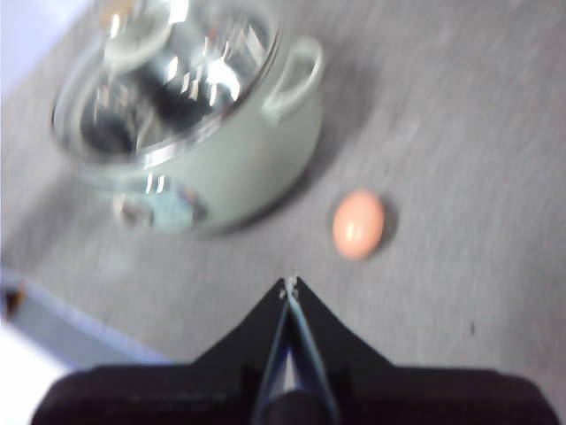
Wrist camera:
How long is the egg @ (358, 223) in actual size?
I make the egg @ (358, 223) about 6.3cm.
